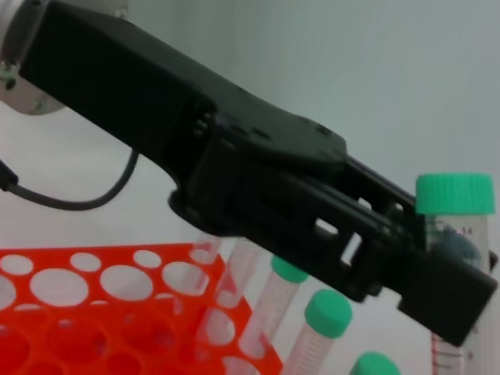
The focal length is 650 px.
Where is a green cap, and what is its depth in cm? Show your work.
Pixel: (329, 310)
Edge pixels: (309, 304), (349, 323)
Apparent size = sqrt((349 - 309)^2 + (323 - 304)^2) = 44 px
Actual size ≈ 2.0 cm
Depth = focal length * actual size / apparent size = 650 * 2.0 / 44 = 29.5 cm
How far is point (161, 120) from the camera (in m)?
0.17
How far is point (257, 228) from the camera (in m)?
0.17
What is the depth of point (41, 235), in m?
0.45
